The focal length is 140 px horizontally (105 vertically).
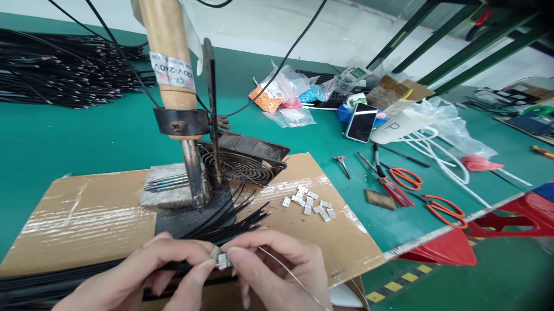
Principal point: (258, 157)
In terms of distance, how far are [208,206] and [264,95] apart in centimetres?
40.6

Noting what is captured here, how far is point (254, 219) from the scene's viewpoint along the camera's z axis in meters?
0.21

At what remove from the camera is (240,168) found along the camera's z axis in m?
0.21

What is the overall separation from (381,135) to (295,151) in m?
0.30

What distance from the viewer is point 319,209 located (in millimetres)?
250

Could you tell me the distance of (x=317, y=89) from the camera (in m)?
0.48

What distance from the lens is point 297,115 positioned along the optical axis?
452 millimetres

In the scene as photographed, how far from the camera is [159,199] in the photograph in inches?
6.70

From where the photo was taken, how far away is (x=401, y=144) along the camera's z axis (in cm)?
47.7

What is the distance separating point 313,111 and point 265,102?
7.71 inches

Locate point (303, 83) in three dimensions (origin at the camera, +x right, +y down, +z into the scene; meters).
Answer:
(0.133, -0.290, 0.405)

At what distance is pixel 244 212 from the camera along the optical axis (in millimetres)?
227

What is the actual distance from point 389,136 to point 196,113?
0.53 metres

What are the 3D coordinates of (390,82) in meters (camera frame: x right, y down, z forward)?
(0.454, -0.338, 0.468)

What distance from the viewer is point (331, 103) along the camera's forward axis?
0.50 m

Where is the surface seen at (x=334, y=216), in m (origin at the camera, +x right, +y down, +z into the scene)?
(0.136, 0.142, 0.244)
